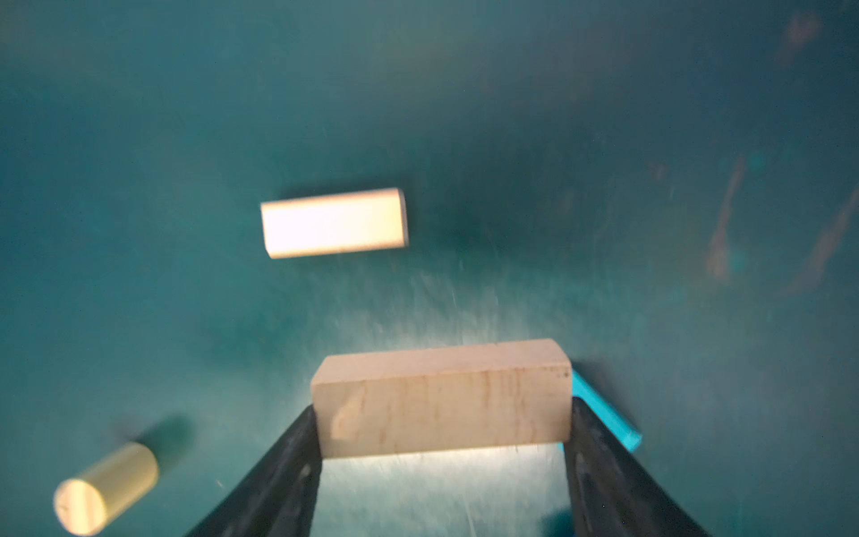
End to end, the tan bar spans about 2.7 inches.
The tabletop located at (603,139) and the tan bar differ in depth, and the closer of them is the tan bar.
